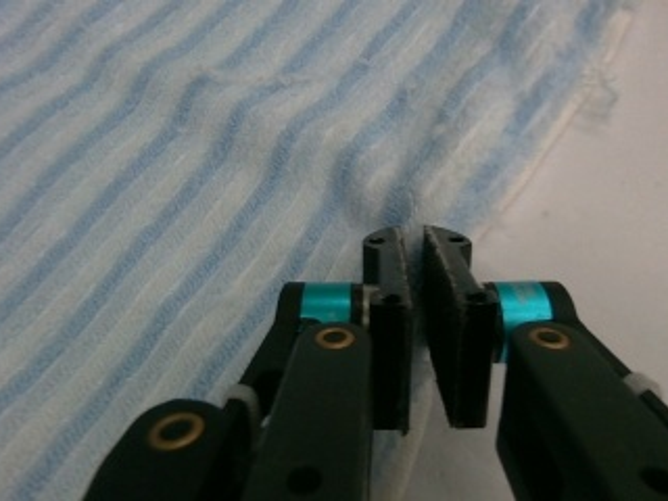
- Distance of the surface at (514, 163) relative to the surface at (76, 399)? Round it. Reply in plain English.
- The estimated distance from the surface at (514, 163) to the surface at (76, 399) is 0.13 meters.
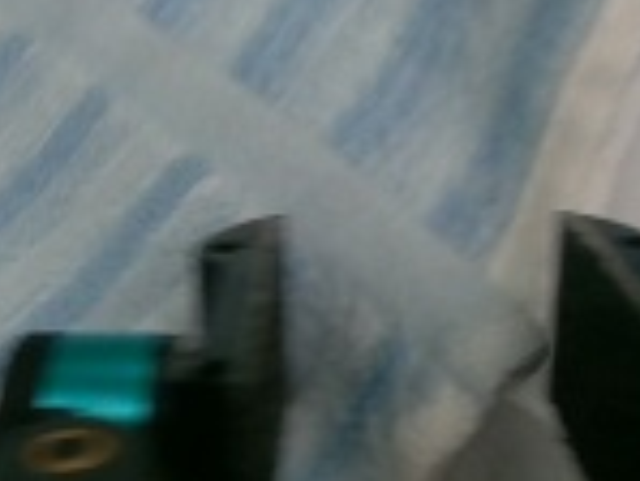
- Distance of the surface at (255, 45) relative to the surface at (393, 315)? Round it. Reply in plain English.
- The estimated distance from the surface at (255, 45) to the surface at (393, 315) is 0.05 meters.
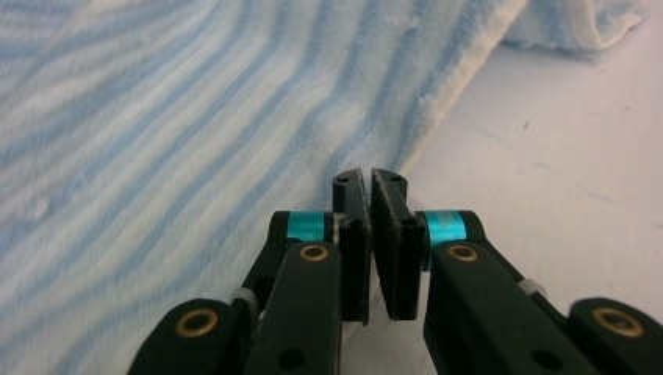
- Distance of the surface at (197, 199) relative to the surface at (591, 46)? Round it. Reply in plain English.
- The estimated distance from the surface at (197, 199) to the surface at (591, 46) is 0.17 meters.
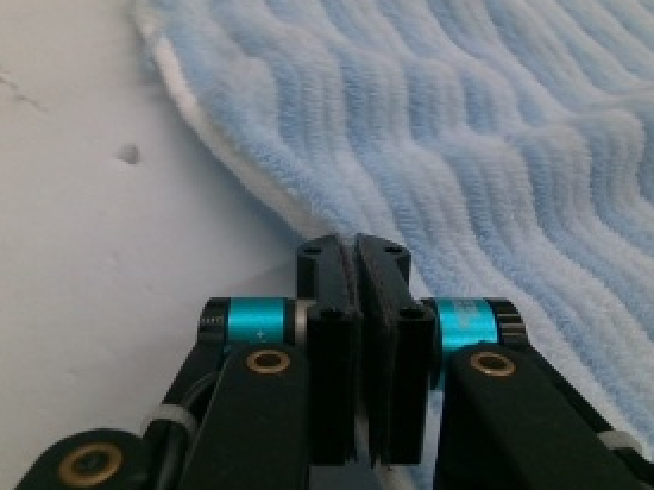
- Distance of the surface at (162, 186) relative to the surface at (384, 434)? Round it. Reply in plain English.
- The estimated distance from the surface at (162, 186) to the surface at (384, 434) is 0.08 meters.
